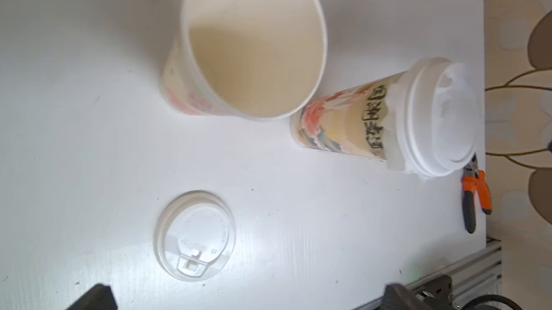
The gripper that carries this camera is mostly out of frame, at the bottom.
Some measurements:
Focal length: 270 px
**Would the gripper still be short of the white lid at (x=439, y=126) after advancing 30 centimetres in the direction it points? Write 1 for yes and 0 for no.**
0

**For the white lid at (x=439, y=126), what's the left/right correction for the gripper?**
14.4 centimetres to the right

